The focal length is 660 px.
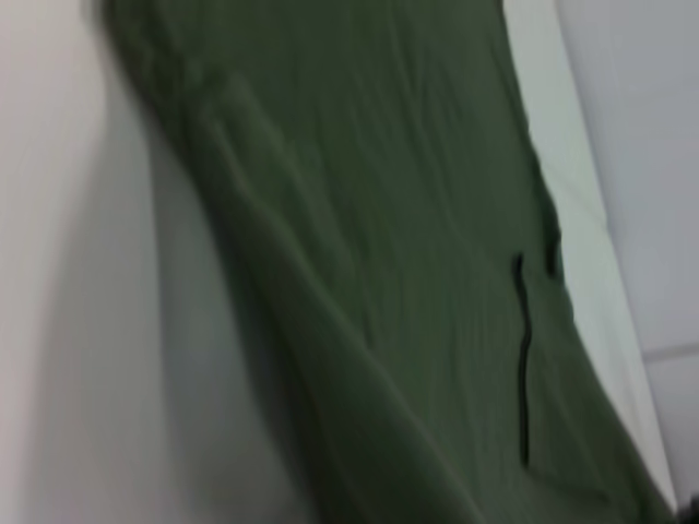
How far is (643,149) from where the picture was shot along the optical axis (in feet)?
3.17

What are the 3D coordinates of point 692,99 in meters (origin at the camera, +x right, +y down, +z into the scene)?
(0.490, -0.233, 0.938)

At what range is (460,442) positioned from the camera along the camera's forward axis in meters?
0.37

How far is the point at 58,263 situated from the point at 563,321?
0.47 metres

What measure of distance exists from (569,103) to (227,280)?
838 millimetres

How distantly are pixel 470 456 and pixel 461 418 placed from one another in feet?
0.07

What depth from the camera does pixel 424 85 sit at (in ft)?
1.53

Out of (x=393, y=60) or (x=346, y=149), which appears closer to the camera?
(x=346, y=149)

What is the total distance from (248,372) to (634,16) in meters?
1.00

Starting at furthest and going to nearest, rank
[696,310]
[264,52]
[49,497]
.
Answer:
1. [696,310]
2. [264,52]
3. [49,497]

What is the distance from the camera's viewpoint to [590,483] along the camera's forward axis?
0.51 meters

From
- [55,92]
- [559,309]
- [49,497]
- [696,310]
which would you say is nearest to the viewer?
[49,497]

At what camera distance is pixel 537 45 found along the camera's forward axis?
34.23 inches

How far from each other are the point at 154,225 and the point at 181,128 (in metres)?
0.04

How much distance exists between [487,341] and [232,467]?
0.25 metres

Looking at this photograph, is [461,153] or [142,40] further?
[461,153]

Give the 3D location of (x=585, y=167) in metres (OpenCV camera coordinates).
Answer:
(0.341, -0.139, 0.937)

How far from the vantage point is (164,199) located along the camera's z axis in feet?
0.75

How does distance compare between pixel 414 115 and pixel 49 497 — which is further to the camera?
pixel 414 115

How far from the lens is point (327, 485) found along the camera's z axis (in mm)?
256

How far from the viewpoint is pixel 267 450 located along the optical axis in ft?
0.78

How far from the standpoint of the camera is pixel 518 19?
2.639 feet

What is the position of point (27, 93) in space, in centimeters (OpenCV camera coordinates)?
(-9.1, -5.0, 19.5)
